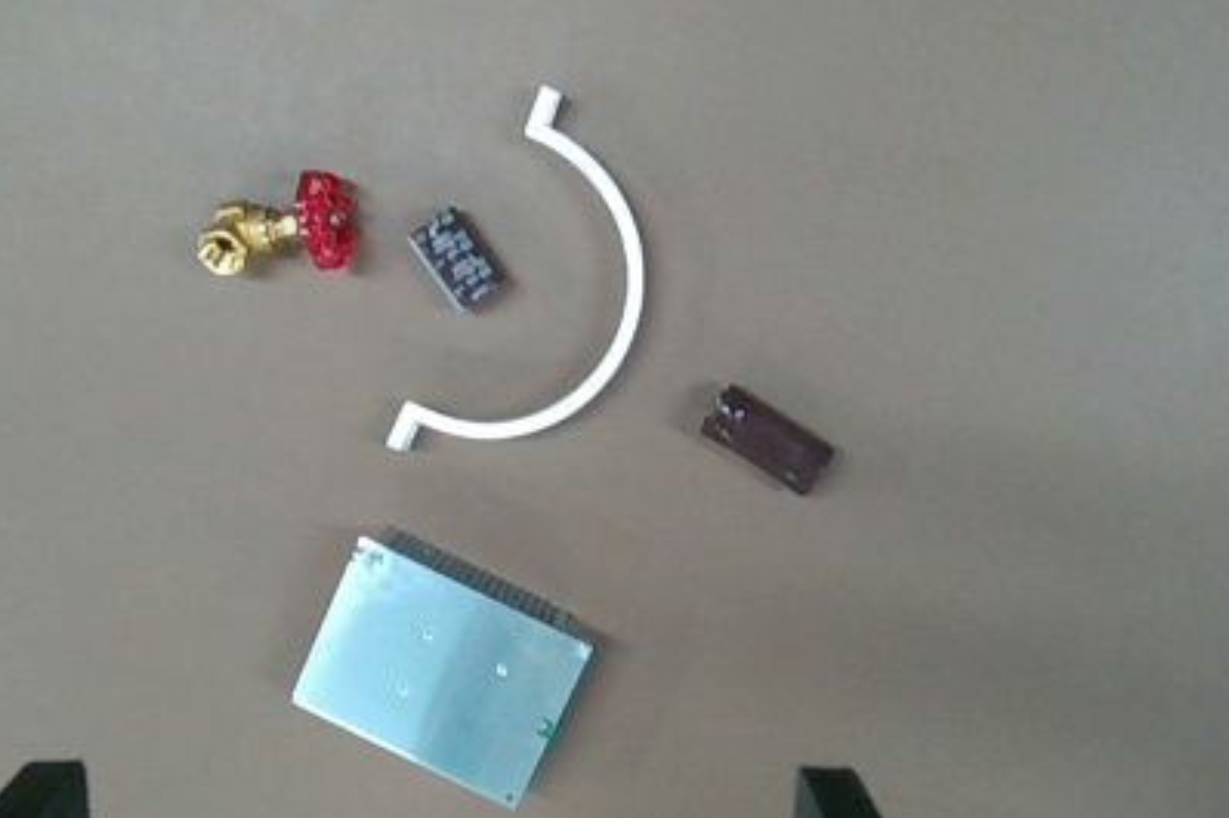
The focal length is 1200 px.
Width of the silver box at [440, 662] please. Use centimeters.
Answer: Around 13.1 centimeters
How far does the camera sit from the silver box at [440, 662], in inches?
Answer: Around 24.1 inches
